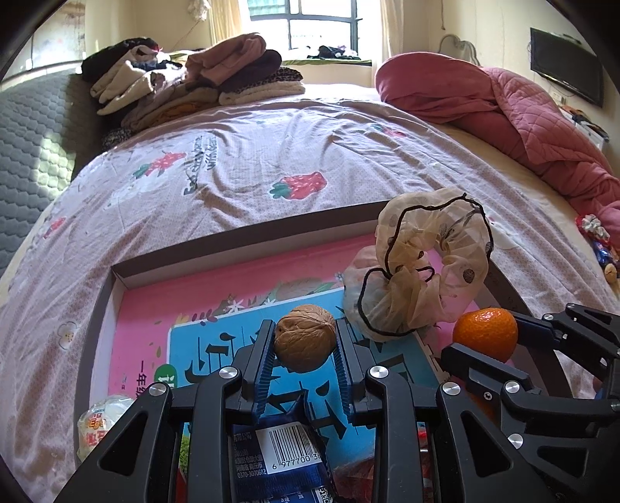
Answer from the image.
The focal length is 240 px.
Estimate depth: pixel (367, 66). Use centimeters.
It's about 196.1 cm away.

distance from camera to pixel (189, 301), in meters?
Its depth is about 0.169 m.

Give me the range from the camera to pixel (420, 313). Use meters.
It's about 0.121 m away.

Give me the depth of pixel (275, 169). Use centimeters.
30.8 cm from the camera.

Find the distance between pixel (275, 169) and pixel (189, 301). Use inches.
approx 8.5 in

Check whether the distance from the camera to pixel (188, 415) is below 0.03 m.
No

